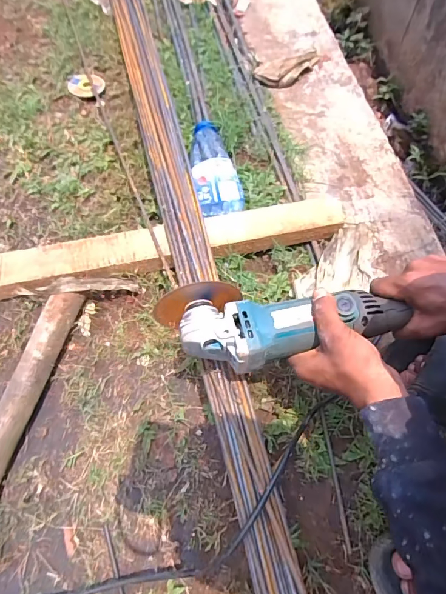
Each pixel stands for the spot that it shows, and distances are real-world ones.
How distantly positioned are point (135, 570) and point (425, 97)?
1.595 metres

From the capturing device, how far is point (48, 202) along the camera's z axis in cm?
62.5

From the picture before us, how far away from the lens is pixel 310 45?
83.2 cm

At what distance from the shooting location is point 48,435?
46.1 cm

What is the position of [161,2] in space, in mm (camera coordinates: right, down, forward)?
(-134, -654, 888)

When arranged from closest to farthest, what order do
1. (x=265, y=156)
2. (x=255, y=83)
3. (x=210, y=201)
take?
(x=210, y=201)
(x=265, y=156)
(x=255, y=83)

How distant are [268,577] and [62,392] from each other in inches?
12.49

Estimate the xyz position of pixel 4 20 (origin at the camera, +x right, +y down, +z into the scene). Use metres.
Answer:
(-0.458, -0.579, 0.852)

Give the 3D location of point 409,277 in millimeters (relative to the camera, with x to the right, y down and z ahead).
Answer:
(199, -19, 396)

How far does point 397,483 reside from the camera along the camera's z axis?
0.962ft

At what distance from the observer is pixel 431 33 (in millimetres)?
1291

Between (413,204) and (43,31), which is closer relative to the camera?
(413,204)

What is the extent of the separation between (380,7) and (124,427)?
1.803 metres

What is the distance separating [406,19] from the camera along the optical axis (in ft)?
4.659

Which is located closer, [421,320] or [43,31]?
[421,320]

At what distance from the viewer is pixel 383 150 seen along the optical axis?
69.1cm

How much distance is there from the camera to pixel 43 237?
59.6cm

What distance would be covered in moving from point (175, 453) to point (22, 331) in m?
0.266

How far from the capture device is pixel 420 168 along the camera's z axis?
4.367 ft

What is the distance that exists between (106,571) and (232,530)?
142 mm

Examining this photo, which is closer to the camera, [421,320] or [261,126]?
[421,320]

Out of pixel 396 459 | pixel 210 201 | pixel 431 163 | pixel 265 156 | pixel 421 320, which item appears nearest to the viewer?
pixel 396 459

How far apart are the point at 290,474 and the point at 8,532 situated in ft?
1.064
